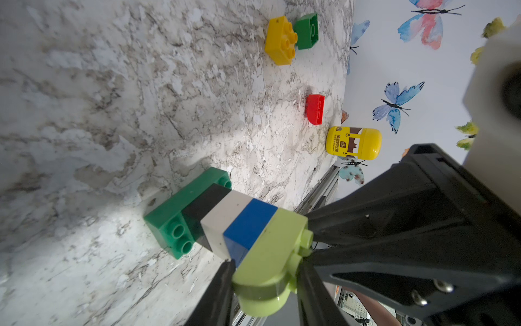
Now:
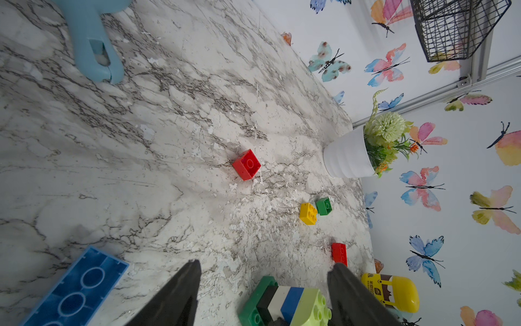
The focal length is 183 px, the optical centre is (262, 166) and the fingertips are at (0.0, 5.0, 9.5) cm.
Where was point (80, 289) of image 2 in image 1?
out of view
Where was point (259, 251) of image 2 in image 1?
[182, 119]
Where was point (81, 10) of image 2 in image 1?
out of view
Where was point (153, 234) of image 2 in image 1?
out of view
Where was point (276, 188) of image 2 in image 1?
out of view
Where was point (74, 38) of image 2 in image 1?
out of view
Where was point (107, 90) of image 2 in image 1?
out of view
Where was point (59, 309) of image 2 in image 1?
out of view
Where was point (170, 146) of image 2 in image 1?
out of view
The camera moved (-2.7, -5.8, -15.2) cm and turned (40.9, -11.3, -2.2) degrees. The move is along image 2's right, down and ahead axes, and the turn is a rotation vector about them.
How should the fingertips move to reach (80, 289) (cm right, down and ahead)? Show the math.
Match in image 1: out of view, so can't triangulate
Depth by eye: about 13.6 cm
Right of the camera: about -13.6 cm
Down from the camera: about 8.6 cm
From the fingertips = (right, down, depth) - fingertips = (-13.6, 8.6, 13.6) - (0.0, 5.0, 9.5) = (-13.6, 3.6, 4.1) cm
Is that point where the fingertips would close? no
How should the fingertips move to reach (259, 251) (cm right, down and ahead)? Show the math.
Match in image 1: (182, 119)
Lens distortion: small
With the camera's turn undone = (182, 119) rotated by (-40.9, 11.3, 2.2) degrees = (218, 254)
Disparity in x = 218 - 259 = -41 px
Pixels from centre = 218 - 262 = -44 px
Depth = (focal length * move right - pixels from centre * move ahead) / disparity = (183 * (-2.7) - (-44) * (-15.2)) / (-41) = (-494.1 - 668.8) / (-41) = -1162.9 / (-41) = 28.4 cm
Right of the camera: about -0.5 cm
Down from the camera: about 12.3 cm
From the fingertips = (right, down, depth) - fingertips = (-0.5, 12.3, 28.4) - (0.0, 5.0, 9.5) = (-0.5, 7.3, 18.9) cm
Is that point where the fingertips would close? no
